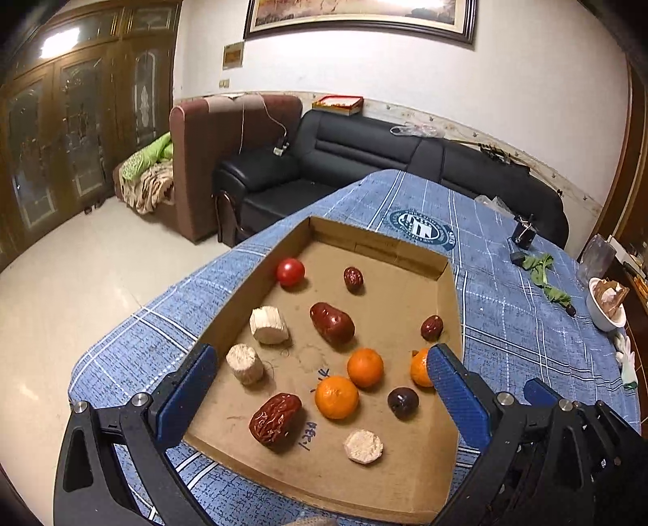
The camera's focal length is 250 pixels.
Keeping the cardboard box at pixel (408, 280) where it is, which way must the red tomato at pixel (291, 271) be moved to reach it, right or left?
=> right
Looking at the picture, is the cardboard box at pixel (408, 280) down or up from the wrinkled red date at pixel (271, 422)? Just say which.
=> up
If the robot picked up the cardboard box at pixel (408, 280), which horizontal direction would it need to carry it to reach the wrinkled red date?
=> left
